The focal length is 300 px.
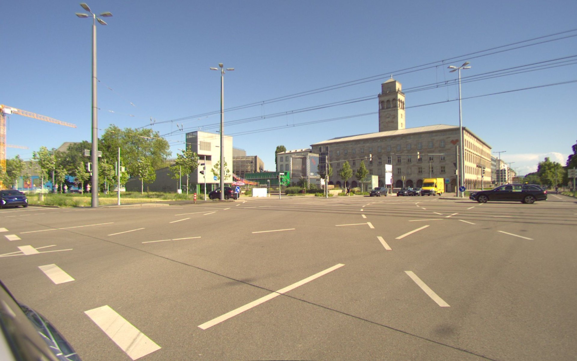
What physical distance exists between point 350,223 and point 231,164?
6210 centimetres

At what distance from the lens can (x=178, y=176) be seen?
58.6 metres

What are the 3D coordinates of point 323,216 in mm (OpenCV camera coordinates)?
(1749, 1578, 13313)

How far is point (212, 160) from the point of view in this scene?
66700mm

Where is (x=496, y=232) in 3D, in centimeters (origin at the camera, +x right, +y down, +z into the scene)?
(584, 142, 827)

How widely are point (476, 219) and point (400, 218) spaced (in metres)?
2.67

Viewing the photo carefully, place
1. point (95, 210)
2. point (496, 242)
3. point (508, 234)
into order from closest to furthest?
point (496, 242) → point (508, 234) → point (95, 210)

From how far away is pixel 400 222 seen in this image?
1075 cm

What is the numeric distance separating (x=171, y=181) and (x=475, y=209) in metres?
65.5

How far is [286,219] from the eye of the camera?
12275 mm

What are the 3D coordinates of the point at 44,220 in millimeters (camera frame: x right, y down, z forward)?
(-11277, 1861, 14090)

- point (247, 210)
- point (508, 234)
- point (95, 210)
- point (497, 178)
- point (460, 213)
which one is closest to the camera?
point (508, 234)

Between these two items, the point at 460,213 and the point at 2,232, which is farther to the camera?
the point at 460,213

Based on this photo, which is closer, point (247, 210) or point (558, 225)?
point (558, 225)

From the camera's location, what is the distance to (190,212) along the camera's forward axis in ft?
54.1

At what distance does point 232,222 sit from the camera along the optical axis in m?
11.4

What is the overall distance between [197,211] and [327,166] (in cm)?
3075

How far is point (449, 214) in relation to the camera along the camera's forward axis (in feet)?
44.4

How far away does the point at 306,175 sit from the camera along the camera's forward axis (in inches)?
2816

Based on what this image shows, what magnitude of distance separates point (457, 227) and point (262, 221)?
6.56 metres

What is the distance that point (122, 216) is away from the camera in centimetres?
1471

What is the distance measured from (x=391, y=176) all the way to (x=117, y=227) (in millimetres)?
61370

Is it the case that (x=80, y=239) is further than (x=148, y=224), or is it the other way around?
(x=148, y=224)
